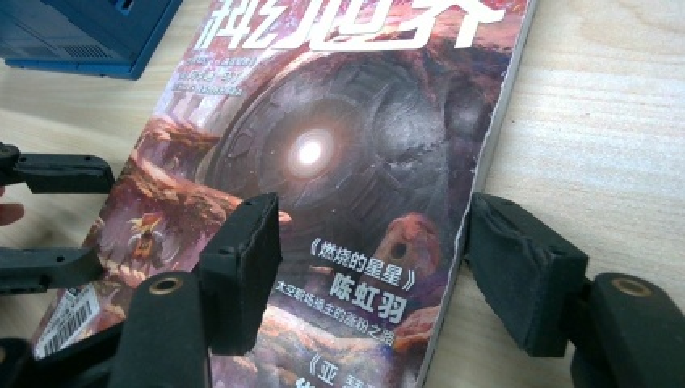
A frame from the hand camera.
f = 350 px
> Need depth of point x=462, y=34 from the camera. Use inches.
5.2 inches
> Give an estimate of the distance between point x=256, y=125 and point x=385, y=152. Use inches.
2.7 inches
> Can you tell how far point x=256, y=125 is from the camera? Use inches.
6.4 inches
